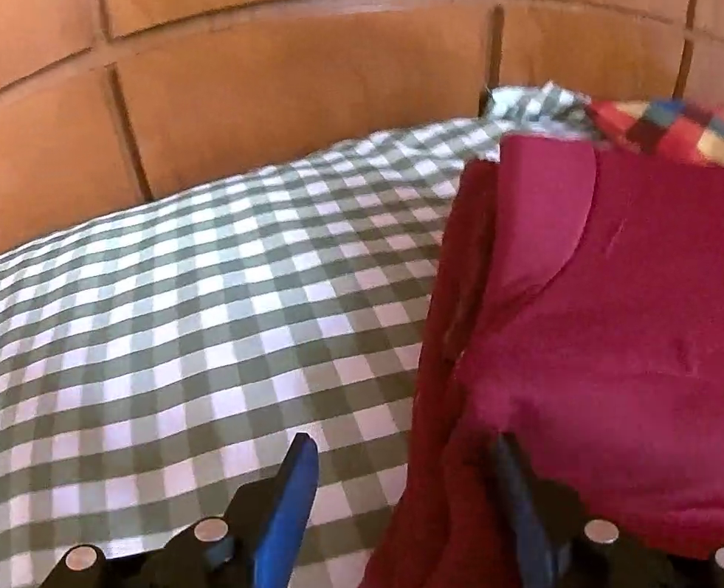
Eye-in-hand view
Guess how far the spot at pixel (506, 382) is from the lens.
12.8 centimeters
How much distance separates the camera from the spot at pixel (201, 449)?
17.7 centimeters
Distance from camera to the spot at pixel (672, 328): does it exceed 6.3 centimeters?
yes
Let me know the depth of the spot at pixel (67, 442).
17.9 centimeters
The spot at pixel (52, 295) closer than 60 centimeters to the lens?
yes
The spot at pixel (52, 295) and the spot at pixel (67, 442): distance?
13.5 centimeters
